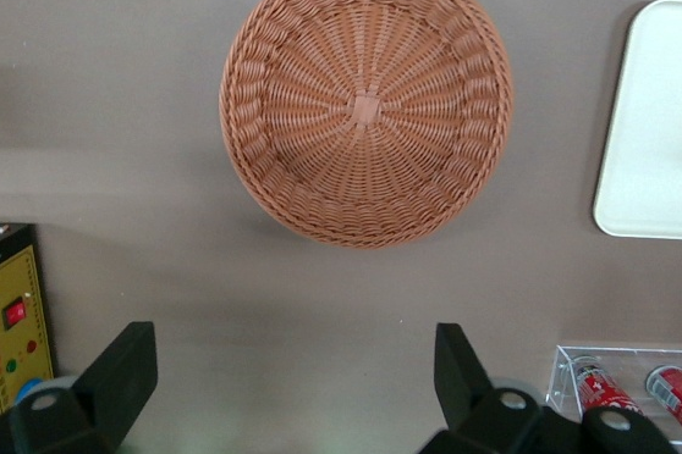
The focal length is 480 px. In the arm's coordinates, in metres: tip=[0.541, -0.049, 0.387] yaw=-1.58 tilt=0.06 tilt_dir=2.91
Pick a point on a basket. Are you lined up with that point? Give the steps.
Basket: at (368, 95)
Spot straight below the gripper: (325, 152)
Gap right in the image ≈ 0.047 m
Gap up in the image ≈ 0.061 m
Image right, in the arm's axes = (cos(yaw), sin(yaw)) = (cos(-1.58), sin(-1.58)) = (-0.009, -1.000)
Image up, in the arm's axes = (-sin(yaw), cos(yaw)) = (1.000, -0.009)
Move = gap right × image right + gap up × image up = 0.047 × (-0.009, -1.000) + 0.061 × (1.000, -0.009) = (0.061, -0.048) m
Goal = tip + move = (0.541, -0.049) + (0.061, -0.048) = (0.602, -0.097) m
Length of the move = √(0.061² + (-0.048)²) = 0.078 m
Lined up (within 0.02 m)? 0.078 ≥ 0.02, so no
